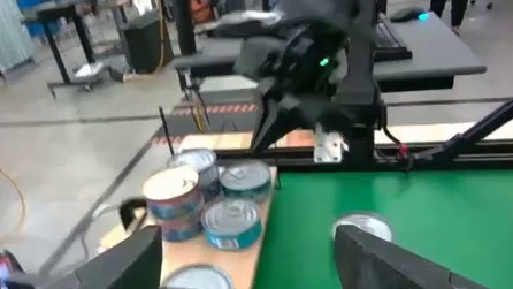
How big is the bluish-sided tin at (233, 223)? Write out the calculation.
Physical size ≈ 8.1 cm
Edge pixels: (203, 223), (260, 223)
Size in the image = 260 − 203 = 57 px
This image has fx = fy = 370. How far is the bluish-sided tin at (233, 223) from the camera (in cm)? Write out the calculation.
Depth = focal length × physical size ÷ size in the image = 370 × 8.1 ÷ 57 = 52.6 cm
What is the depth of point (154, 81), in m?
4.204
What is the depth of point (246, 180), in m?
0.605
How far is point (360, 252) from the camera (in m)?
0.089
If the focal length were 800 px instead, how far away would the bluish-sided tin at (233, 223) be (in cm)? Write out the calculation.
Depth = focal length × physical size ÷ size in the image = 800 × 8.1 ÷ 57 = 113.7 cm
